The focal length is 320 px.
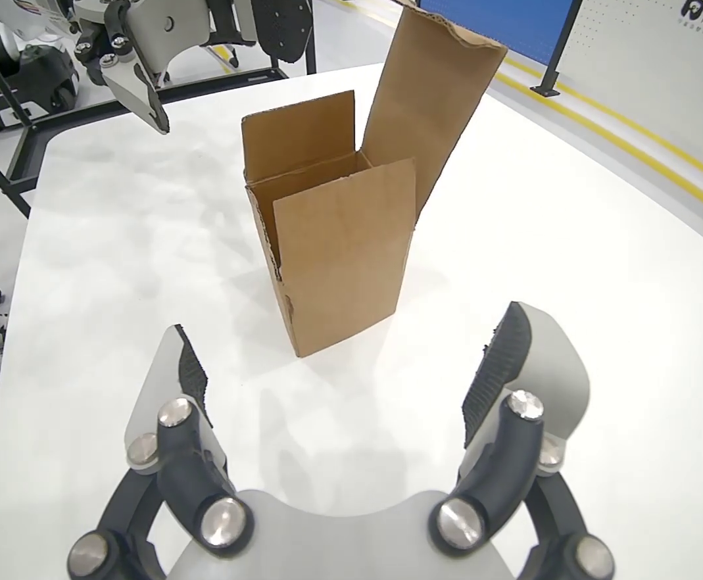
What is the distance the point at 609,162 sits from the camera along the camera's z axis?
148.2cm

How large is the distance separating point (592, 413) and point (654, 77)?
2.138m

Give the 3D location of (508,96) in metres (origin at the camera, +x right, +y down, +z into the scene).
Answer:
(0.940, -1.164, 1.864)

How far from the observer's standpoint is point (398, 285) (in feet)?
0.702

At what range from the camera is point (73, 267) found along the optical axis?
0.265 metres

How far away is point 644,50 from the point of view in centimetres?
140.2

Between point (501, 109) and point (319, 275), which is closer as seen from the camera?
point (319, 275)

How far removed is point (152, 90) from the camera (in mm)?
169

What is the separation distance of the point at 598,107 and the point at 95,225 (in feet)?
7.913

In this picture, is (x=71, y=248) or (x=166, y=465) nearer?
(x=166, y=465)

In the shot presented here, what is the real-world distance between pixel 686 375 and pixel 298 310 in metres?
0.276

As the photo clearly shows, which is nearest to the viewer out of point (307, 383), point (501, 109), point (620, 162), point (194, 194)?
point (307, 383)

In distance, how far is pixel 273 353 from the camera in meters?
0.222

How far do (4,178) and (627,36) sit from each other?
251.1 cm

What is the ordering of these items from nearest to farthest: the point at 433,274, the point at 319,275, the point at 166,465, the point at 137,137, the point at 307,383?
the point at 166,465
the point at 319,275
the point at 307,383
the point at 433,274
the point at 137,137

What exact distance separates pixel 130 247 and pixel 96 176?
13.7 cm

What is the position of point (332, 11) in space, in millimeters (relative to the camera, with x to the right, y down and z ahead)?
(-200, -2641, 2885)

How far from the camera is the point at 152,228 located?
294 millimetres

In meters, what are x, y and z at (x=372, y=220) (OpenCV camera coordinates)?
(0.008, -0.033, 0.159)

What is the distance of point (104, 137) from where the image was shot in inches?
15.27

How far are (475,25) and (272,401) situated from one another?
9.282ft

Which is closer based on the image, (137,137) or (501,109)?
(137,137)

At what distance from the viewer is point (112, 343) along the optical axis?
8.83 inches
